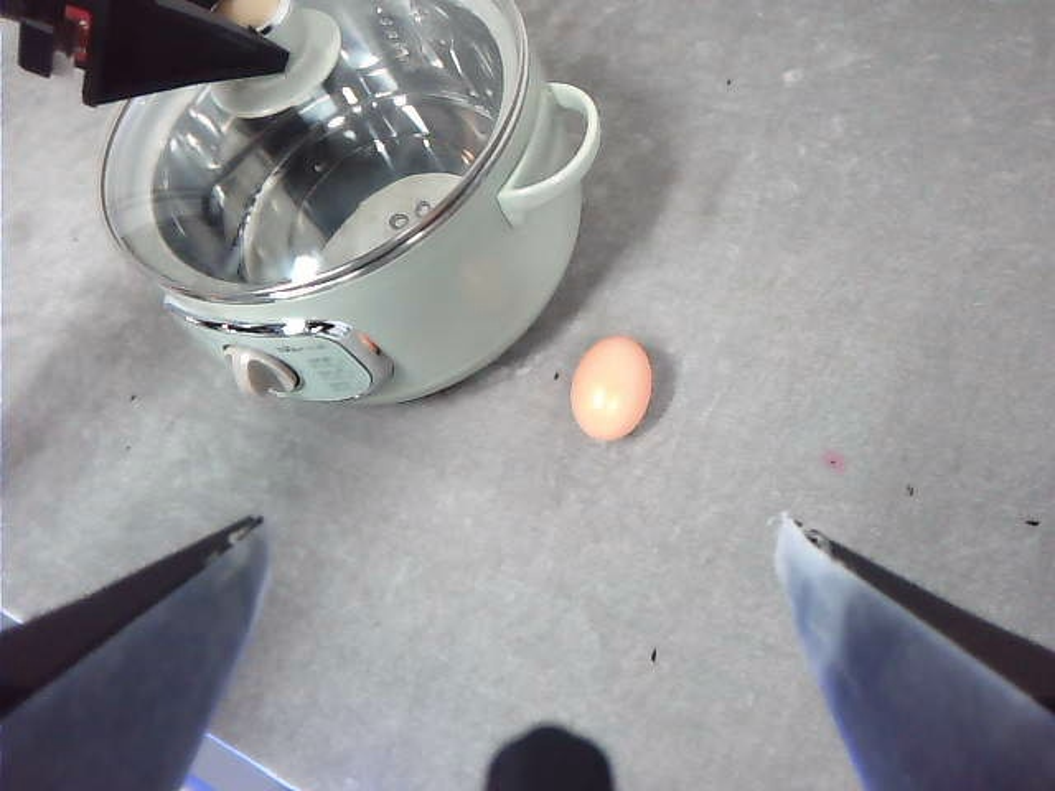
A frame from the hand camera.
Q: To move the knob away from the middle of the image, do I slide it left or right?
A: left
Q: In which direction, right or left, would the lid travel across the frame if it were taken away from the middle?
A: left
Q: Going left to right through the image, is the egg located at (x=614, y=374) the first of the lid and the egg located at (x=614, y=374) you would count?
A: no
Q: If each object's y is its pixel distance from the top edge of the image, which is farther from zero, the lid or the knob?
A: the knob
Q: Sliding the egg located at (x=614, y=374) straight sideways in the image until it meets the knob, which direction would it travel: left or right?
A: left
